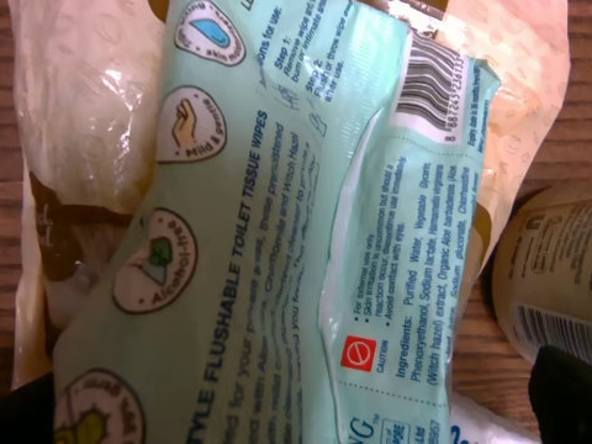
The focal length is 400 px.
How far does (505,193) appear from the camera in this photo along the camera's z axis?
0.117 meters

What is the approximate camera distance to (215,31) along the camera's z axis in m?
0.080

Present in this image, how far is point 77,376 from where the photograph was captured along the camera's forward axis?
6.1 cm

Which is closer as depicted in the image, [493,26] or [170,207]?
[170,207]

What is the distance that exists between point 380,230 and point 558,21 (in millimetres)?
94

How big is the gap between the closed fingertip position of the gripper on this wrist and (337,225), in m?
0.033

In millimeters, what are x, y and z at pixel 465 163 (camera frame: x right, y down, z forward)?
(45, -16, 103)

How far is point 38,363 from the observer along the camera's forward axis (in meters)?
0.098

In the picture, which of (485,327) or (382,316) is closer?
(382,316)

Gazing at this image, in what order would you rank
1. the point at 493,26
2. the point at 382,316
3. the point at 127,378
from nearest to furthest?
the point at 127,378 < the point at 382,316 < the point at 493,26

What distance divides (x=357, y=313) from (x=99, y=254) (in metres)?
0.062

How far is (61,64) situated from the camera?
0.091m

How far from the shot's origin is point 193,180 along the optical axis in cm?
6.9

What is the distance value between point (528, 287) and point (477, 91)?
0.188 feet

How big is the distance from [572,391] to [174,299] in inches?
3.05

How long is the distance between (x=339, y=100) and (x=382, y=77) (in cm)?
1.5

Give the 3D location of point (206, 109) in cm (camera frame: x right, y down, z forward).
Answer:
(-1.6, -2.0, 7.4)

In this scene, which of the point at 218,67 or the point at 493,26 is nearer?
the point at 218,67

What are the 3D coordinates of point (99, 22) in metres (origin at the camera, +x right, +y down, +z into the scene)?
(-0.043, -0.044, 0.092)

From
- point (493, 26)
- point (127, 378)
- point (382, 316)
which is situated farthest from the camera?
point (493, 26)

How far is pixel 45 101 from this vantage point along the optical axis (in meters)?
0.092

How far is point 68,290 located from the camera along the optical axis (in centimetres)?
9.6

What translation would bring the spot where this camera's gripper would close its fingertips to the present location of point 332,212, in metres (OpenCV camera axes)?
(0.001, -0.036, 0.003)

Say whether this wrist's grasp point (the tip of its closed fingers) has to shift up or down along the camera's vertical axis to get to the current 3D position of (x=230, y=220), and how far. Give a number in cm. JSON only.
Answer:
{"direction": "up", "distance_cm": 3.4}

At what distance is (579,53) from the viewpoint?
5.37 inches

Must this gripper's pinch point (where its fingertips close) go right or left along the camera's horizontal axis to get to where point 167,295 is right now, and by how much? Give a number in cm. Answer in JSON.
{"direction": "left", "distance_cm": 2.7}

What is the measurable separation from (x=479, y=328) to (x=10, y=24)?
16.2cm
